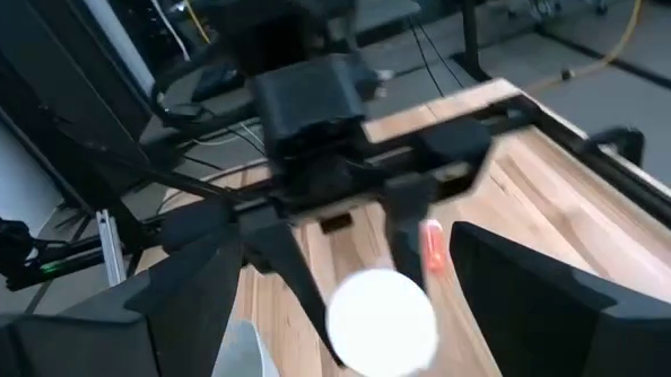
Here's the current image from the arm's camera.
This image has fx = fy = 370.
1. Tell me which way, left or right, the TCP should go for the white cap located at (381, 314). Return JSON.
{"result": "right"}
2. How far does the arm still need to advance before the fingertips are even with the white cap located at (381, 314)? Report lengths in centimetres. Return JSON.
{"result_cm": 2.8}
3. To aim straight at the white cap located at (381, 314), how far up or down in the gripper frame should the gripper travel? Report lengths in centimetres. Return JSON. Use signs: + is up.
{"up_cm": -5.5}
